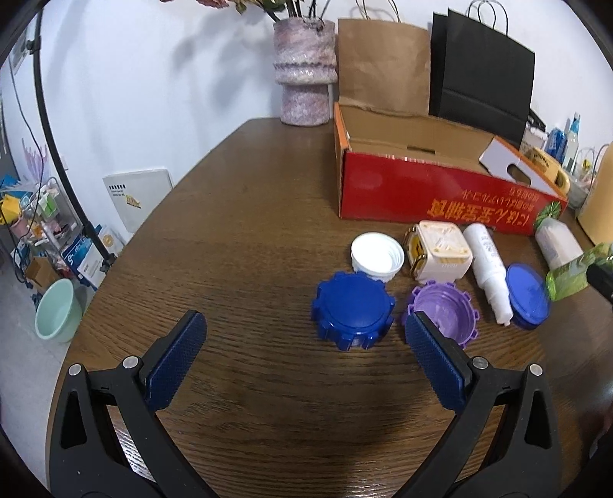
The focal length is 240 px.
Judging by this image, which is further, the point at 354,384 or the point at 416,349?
the point at 354,384

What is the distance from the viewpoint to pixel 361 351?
0.132 meters

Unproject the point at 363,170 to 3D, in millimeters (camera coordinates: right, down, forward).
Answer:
(48, -59, 183)

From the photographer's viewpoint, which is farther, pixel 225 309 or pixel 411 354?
pixel 225 309

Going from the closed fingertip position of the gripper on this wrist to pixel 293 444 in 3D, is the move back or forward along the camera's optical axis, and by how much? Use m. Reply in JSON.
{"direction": "back", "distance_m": 0.040}

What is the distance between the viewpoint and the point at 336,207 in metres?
0.238

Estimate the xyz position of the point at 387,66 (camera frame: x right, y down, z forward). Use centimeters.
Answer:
(17.2, -36.6, 36.7)

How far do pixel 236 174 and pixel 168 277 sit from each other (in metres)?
0.176

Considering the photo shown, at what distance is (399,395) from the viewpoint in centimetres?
10.8

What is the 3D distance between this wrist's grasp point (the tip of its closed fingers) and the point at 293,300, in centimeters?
3.1

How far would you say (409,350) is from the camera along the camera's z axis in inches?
5.08

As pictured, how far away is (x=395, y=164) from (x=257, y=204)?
14.3 cm

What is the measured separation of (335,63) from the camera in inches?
14.88

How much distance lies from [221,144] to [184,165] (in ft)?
1.224

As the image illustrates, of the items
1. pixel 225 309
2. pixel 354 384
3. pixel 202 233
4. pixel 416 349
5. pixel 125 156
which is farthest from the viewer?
pixel 125 156

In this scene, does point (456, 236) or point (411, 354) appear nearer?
point (411, 354)

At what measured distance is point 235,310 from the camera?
0.503 feet

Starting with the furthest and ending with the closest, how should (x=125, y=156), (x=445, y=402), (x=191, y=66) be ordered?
1. (x=125, y=156)
2. (x=191, y=66)
3. (x=445, y=402)

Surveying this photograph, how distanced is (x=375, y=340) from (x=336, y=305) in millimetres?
33

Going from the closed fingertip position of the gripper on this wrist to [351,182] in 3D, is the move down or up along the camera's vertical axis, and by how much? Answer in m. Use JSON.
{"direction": "up", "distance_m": 0.085}

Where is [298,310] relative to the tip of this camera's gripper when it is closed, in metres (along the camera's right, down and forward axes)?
(-0.004, 0.011, 0.024)

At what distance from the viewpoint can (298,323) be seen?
14.7 cm

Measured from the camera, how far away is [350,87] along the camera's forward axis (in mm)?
425

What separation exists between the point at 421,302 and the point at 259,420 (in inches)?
4.78

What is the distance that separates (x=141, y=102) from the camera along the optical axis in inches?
20.09

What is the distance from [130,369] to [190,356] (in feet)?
0.110

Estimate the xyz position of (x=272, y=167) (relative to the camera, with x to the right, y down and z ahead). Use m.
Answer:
(-0.044, -0.102, 0.307)
